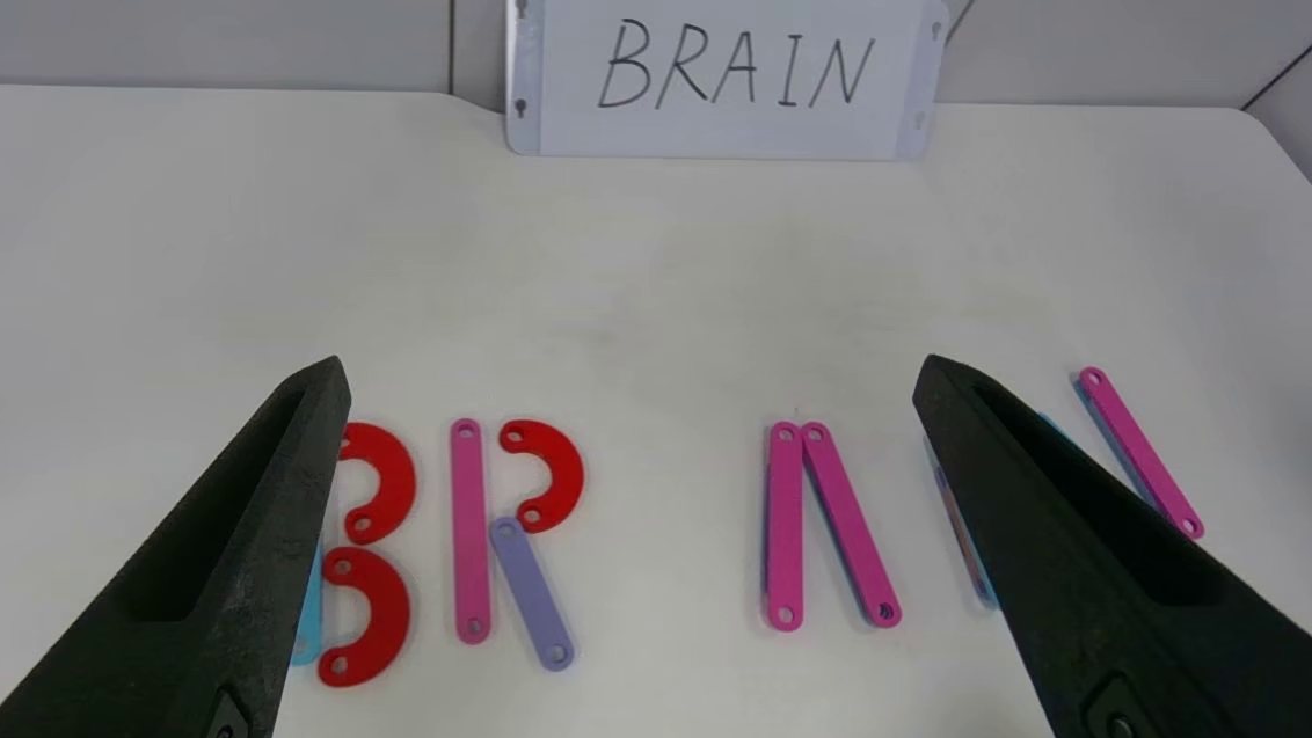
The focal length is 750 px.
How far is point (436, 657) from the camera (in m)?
0.38
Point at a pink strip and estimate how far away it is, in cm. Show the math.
Position in the image: (1095, 384)
Endpoints: (1085, 369), (1195, 538)
Span in the image = √((1195 - 1085)² + (538 - 369)²) = 202 px
Actual span ≈ 12.9 cm
Depth = focal length × actual span / span in the image = 750 × 12.9 / 202 = 47.9 cm
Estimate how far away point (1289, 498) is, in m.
0.51
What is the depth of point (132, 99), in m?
0.52
